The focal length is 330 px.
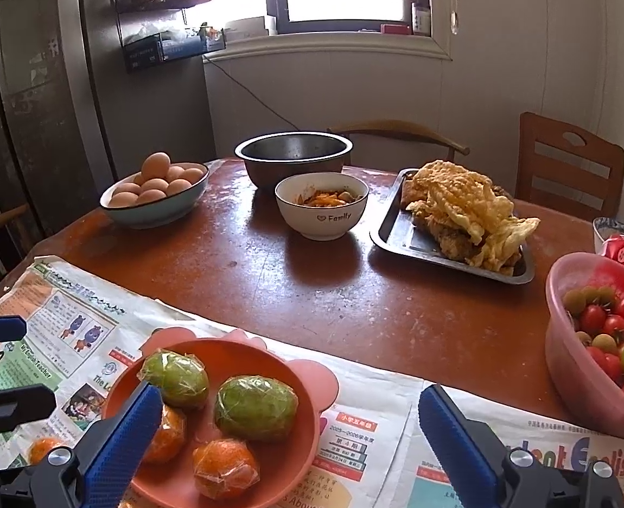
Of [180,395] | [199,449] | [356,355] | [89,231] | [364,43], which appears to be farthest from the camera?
[364,43]

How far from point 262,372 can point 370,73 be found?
1.120 m

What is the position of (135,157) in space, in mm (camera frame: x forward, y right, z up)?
(892, -529, 311)

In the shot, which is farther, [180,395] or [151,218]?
[151,218]

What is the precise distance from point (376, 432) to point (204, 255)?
29.1 cm

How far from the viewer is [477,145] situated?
3.497 feet

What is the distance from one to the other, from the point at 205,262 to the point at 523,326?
1.189 feet

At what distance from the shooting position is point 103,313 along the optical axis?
0.304 m

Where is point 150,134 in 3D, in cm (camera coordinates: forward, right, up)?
(92.9, -50.5, 39.8)

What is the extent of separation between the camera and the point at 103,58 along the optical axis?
668 millimetres

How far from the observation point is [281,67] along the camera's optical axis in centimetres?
110.2

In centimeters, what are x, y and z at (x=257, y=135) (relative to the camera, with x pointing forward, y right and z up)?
(125.6, -20.8, 47.7)

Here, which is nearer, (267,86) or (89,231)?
(89,231)

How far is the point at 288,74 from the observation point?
1113 mm

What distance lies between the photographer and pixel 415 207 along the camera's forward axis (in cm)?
39.7

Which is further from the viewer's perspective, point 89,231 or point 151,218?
point 89,231

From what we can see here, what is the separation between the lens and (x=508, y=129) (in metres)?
0.996

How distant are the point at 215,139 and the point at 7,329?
1266 mm

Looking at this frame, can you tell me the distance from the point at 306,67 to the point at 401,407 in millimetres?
1178

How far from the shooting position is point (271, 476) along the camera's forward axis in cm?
17.0

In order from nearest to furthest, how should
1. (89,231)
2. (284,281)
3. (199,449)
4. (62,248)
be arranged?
(199,449) → (284,281) → (62,248) → (89,231)

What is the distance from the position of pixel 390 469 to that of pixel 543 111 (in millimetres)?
1272

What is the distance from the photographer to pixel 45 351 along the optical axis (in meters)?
0.259
